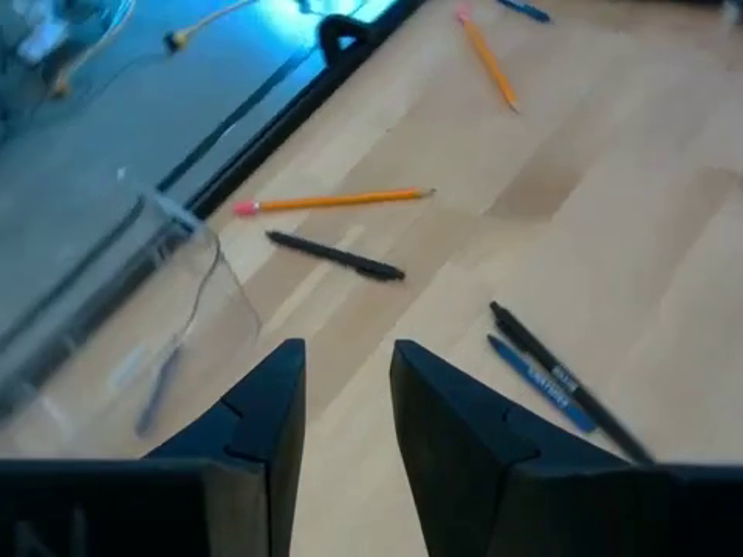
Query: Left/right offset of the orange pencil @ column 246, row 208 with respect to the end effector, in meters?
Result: Left 0.068 meters
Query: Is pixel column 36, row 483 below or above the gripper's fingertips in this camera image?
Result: Below
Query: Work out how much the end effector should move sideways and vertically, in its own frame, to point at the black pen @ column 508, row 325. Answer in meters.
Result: Right 0.136 meters; down 0.095 meters
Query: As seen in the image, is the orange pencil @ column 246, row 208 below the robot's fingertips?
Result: No
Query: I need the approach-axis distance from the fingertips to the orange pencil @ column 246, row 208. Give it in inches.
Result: 16.1 inches
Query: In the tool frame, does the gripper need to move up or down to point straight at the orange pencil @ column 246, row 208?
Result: Down
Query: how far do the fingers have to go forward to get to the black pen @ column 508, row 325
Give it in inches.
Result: 9.0 inches
